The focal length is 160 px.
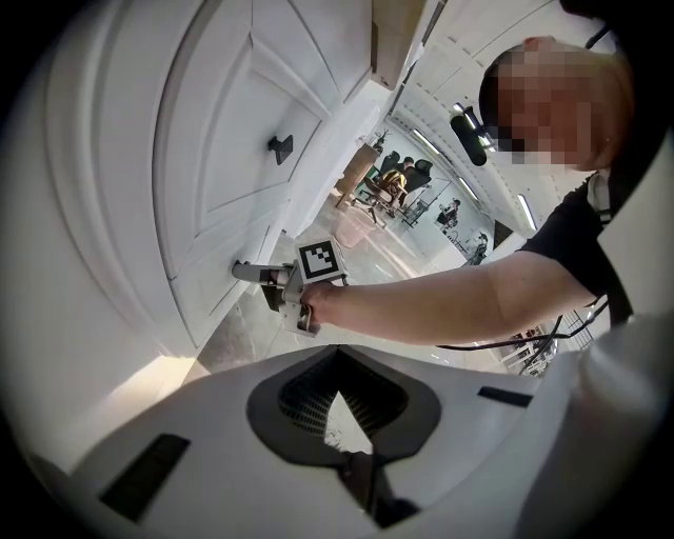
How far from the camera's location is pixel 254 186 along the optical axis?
0.571 ft

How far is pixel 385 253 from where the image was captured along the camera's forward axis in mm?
1805

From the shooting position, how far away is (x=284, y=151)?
150mm

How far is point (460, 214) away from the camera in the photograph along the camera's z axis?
492.0cm

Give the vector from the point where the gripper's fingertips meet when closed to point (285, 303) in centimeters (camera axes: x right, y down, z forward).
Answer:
(-9.2, 0.3, 13.7)

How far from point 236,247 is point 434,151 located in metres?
6.989

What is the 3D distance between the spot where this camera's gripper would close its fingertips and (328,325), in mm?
660

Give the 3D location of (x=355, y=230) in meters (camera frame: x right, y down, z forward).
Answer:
(0.138, -0.308, 1.214)

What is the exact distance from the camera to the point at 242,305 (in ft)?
1.828

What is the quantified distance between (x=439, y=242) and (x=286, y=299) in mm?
3770

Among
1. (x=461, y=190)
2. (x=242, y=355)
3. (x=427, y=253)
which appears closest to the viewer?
(x=242, y=355)

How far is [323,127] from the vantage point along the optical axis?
22.4 cm

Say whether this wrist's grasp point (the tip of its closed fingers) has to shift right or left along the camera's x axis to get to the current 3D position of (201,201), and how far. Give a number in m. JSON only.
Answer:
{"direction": "left", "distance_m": 0.118}

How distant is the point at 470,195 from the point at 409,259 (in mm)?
5520

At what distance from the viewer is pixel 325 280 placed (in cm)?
24.4

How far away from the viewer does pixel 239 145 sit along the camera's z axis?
0.331 ft

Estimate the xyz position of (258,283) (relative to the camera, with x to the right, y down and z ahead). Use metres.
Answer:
(-0.132, 0.024, 0.247)

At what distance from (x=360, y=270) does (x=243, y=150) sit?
115.4 centimetres

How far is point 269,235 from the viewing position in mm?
361

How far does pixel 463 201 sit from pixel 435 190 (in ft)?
5.767

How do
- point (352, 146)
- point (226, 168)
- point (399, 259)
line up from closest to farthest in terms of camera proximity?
point (226, 168) < point (352, 146) < point (399, 259)

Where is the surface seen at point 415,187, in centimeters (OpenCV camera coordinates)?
(108.7, -114.3, 195.1)

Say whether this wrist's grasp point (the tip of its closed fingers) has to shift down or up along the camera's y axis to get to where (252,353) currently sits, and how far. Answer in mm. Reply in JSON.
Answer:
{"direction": "down", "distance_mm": 236}

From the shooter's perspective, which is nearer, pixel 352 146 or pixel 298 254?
pixel 298 254

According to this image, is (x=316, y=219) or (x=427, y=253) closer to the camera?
(x=316, y=219)

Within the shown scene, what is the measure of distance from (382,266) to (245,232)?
1408 mm

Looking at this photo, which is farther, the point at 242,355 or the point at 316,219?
the point at 316,219
